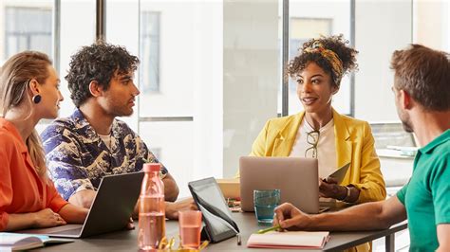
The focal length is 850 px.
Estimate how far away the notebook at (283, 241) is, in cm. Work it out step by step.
Edges: (247, 240), (328, 239)
Real size across the view ≈ 25.1 cm
Size in the image = √((328 − 247)² + (240 − 239)²) = 81 px
Distance from the camera = focal length × real size / size in the image = 850 × 25.1 / 81 = 263.4 cm
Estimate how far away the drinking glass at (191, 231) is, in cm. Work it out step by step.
Edges: (190, 210), (190, 248)
Real size across the view ≈ 11.0 cm
Size in the image = 248 − 210 = 38 px
Distance from the camera = focal length × real size / size in the image = 850 × 11.0 / 38 = 246.1 cm
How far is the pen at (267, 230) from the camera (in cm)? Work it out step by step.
Edges: (257, 232), (280, 227)
Real size across the view ≈ 8.0 cm
Size in the image = √((280 − 257)² + (232 − 227)²) = 24 px
Distance from the camera = focal length × real size / size in the image = 850 × 8.0 / 24 = 283.3 cm
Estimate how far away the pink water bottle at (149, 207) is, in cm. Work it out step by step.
Edges: (151, 163), (151, 251)
Real size across the view ≈ 25.7 cm
Size in the image = 251 − 163 = 88 px
Distance from the camera = focal length × real size / size in the image = 850 × 25.7 / 88 = 248.2 cm
